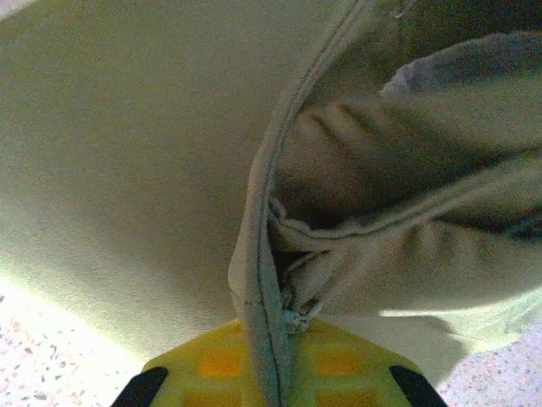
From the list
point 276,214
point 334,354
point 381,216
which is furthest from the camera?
point 381,216

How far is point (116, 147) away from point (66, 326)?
7.5cm

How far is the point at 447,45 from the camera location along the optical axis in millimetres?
139

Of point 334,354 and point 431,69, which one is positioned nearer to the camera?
point 334,354

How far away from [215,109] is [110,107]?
0.128 ft

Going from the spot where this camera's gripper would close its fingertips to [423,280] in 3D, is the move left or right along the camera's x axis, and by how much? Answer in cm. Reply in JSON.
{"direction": "right", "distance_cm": 5.8}

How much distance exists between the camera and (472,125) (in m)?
0.127

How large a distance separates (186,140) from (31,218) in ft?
0.210

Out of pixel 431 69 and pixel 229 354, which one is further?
pixel 431 69

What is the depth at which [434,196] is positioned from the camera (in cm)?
13.1

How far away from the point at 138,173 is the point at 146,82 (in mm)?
35

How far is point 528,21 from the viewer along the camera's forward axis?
14.1 cm

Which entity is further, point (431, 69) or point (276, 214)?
point (431, 69)

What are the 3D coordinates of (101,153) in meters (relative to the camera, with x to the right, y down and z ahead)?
(-0.065, -0.020, 0.125)

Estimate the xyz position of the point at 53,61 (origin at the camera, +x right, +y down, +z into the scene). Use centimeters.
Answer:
(-7.8, -5.2, 11.7)

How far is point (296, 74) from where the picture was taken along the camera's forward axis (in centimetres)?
13.4

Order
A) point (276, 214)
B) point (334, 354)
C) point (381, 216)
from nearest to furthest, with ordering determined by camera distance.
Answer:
point (334, 354), point (276, 214), point (381, 216)

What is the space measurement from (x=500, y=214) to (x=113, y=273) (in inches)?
6.21

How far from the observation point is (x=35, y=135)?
120 millimetres

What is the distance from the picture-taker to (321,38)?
13.5cm

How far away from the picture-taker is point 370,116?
5.08 inches

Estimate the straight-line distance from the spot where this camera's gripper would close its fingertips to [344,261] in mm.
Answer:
41

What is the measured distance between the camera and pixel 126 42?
4.78 inches

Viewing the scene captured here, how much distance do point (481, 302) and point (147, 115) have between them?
0.152 meters

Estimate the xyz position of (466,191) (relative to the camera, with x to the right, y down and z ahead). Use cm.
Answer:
(7.6, -0.6, 13.0)

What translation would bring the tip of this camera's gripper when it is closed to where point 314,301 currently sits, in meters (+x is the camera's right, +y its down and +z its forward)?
(0.014, -0.001, 0.025)

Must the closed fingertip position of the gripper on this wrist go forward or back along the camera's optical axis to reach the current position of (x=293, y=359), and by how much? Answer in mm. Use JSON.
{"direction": "back", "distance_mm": 26}
